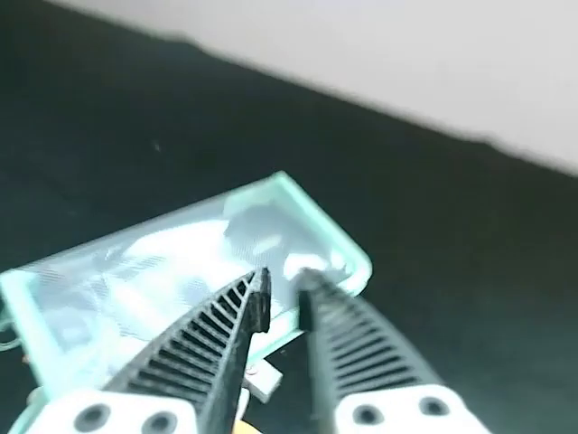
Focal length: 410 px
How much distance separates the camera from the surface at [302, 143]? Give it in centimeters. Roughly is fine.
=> approx. 48 centimeters
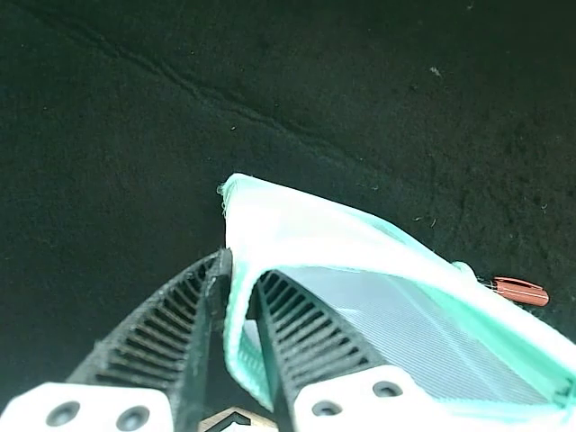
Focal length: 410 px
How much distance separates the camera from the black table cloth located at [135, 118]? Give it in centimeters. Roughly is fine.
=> approx. 31 centimeters
